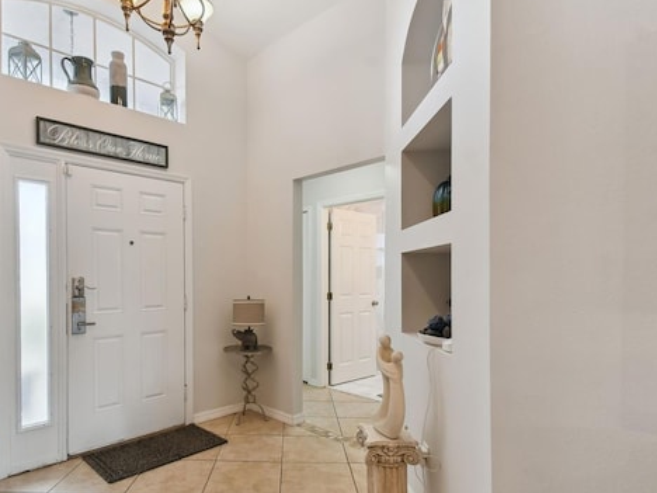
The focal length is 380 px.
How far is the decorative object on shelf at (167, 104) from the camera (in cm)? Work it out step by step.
Edge pixels: (167, 83), (169, 119)
True size ≈ 32.0 cm
Size in pixels = sqrt((169 - 167)^2 + (119 - 83)^2) = 36 px
Depth = focal length * true size / size in pixels = 380 * 32.0 / 36 = 337.8 cm
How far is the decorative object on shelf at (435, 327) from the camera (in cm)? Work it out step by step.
Edge pixels: (418, 331), (451, 331)
True size ≈ 15.7 cm
Size in pixels = 451 - 418 = 33 px
Depth = focal length * true size / size in pixels = 380 * 15.7 / 33 = 180.8 cm
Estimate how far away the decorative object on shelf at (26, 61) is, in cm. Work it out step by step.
Edge pixels: (24, 40), (24, 80)
True size ≈ 27.6 cm
Size in pixels = 80 - 40 = 40 px
Depth = focal length * true size / size in pixels = 380 * 27.6 / 40 = 262.2 cm
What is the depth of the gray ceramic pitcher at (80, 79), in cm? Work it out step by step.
Edge pixels: (80, 55), (80, 94)
True size ≈ 29.0 cm
Size in pixels = 94 - 55 = 39 px
Depth = focal length * true size / size in pixels = 380 * 29.0 / 39 = 282.6 cm
